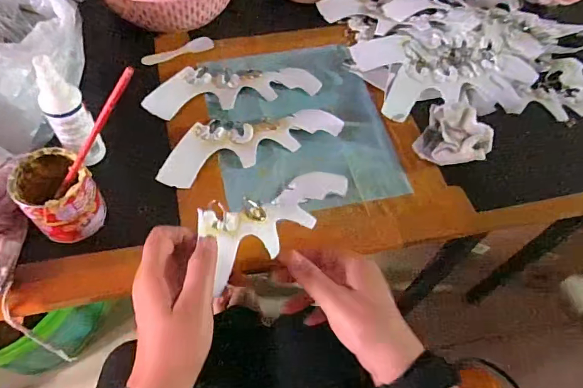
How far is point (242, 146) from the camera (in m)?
0.484
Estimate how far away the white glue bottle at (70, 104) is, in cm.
42.0
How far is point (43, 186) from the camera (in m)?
0.373
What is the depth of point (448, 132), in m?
0.458
